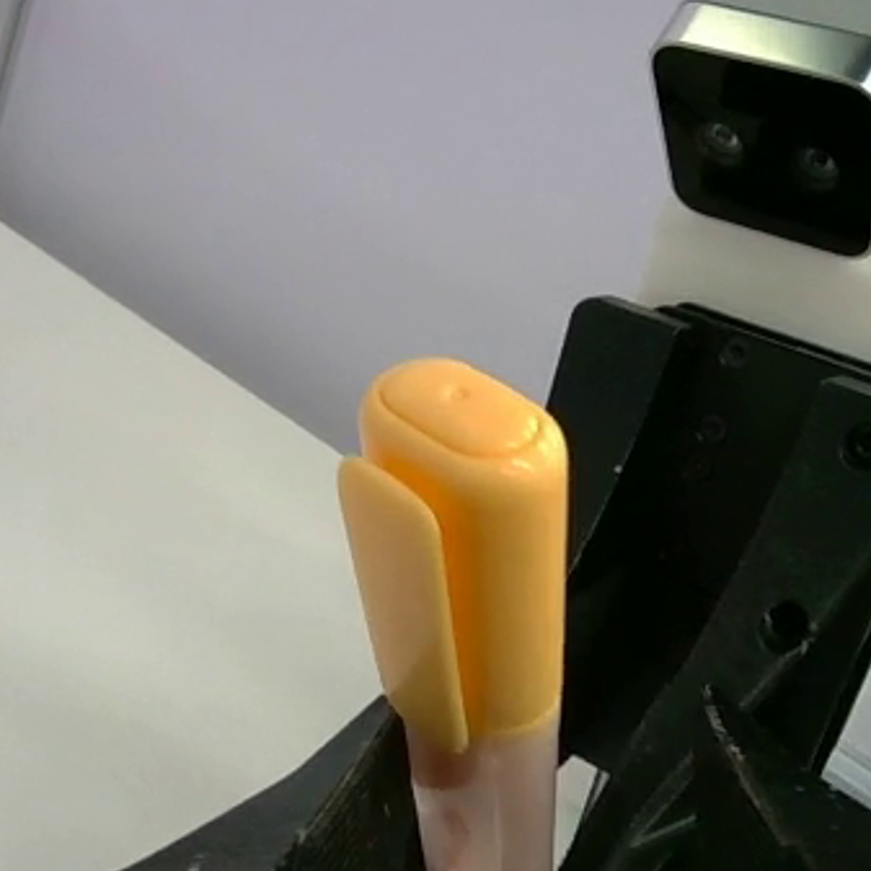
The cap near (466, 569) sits 4.9 cm from the gripper's fingertips.
